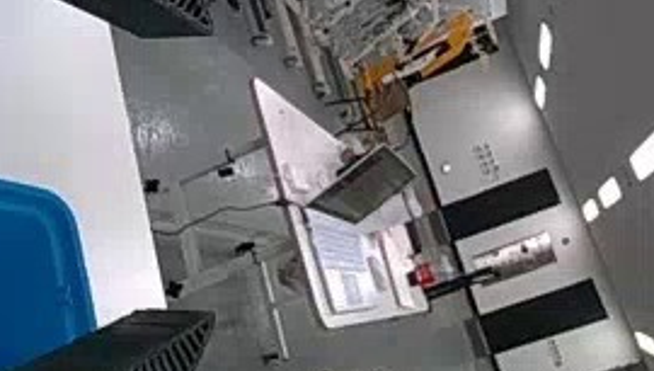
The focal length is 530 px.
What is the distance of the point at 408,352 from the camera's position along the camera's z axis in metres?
4.666

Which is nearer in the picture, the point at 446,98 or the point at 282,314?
the point at 282,314

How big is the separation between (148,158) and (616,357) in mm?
8007

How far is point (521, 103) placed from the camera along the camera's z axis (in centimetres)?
720.9

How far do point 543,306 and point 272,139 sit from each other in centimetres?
768.3

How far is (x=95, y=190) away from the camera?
1.733 ft

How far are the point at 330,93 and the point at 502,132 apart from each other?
3.367 meters

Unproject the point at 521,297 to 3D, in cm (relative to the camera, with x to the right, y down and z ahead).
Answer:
(301.0, 172.9, 783.6)

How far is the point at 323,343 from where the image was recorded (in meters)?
2.989

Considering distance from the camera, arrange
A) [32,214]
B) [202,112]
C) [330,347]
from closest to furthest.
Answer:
[32,214], [202,112], [330,347]

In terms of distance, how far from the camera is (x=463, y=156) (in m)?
7.428

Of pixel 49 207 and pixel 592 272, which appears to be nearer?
pixel 49 207

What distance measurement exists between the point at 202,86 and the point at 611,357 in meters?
7.674

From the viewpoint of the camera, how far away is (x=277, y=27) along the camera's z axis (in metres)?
4.152

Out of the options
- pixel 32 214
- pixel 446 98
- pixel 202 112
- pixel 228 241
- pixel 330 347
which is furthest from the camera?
pixel 446 98

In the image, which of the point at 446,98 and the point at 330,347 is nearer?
the point at 330,347

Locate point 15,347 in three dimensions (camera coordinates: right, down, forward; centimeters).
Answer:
(-19.0, 10.0, 35.7)

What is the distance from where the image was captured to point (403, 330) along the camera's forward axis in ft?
15.834

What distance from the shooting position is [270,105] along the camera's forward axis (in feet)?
4.242

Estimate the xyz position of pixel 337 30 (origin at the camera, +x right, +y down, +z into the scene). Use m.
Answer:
(0.127, -1.637, 5.537)

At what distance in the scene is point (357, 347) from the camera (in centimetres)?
349.4

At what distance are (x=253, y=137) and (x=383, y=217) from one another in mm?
1620

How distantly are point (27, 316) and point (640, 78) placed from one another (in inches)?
195.49
